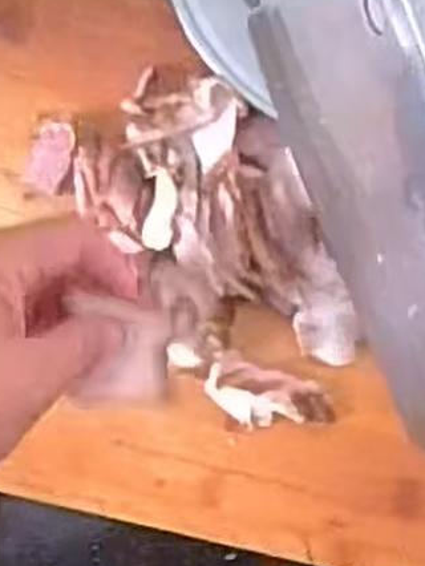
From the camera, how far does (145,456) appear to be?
1.680 feet

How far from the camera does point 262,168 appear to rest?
511mm

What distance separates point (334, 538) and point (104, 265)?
0.192 m

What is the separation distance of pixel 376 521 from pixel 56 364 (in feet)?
0.666

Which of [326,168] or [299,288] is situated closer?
[326,168]

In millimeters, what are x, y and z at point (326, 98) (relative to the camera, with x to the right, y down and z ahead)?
(43, -69, 398)

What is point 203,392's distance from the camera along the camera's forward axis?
50.9cm

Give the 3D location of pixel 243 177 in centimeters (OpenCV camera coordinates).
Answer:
(1.5, -5.0, 50.7)

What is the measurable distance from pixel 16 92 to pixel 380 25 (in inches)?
8.81

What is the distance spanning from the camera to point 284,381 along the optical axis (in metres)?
0.510

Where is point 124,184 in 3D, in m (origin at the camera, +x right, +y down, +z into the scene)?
(-0.040, -0.045, 0.497)

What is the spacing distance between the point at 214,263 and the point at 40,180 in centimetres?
9.3

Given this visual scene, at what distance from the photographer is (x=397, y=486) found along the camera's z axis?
0.512 metres

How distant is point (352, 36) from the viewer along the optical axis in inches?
14.51

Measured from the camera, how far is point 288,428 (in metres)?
0.515

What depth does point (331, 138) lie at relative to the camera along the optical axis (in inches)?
15.90

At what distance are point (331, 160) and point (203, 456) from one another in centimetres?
17.3

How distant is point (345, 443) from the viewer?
0.516 m

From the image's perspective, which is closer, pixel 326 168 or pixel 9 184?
pixel 326 168

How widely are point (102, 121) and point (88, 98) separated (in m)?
0.013

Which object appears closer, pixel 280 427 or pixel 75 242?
pixel 75 242
